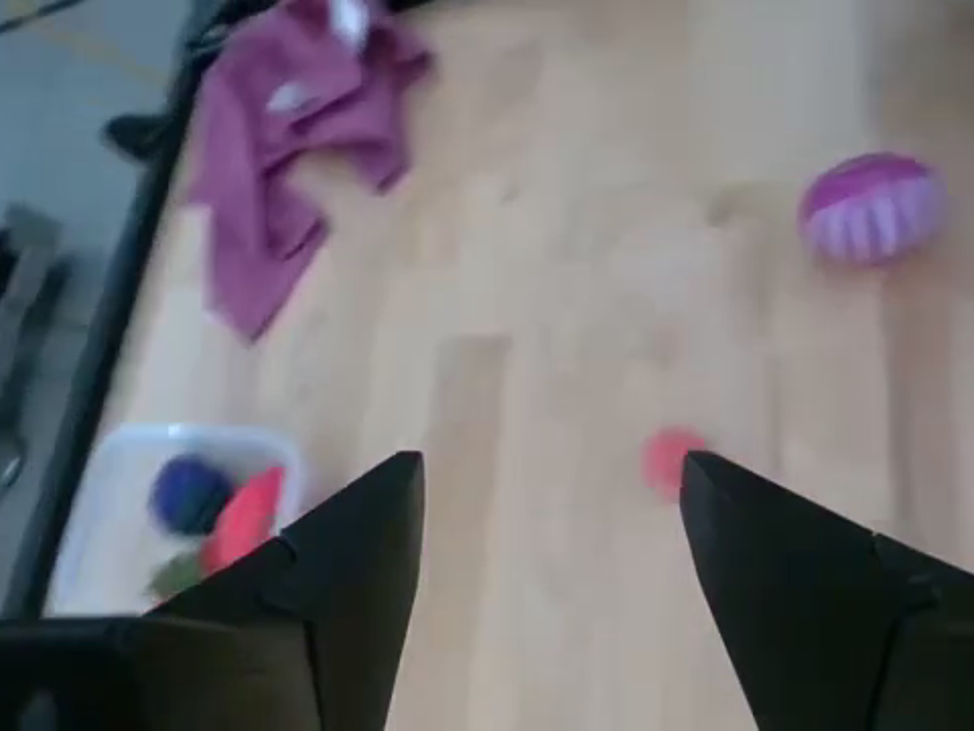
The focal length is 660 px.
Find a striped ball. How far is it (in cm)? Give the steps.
Location: (873, 202)
Edges: (871, 155), (871, 262)
Size in the image = 262 - 155 = 107 px
Real size: about 4.6 cm
Distance = focal length * real size / size in the image = 660 * 4.6 / 107 = 28.4 cm
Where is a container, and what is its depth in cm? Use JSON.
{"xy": [116, 545], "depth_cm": 42.3}
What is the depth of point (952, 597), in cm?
6.1
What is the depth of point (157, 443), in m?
0.416
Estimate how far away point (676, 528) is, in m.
0.307
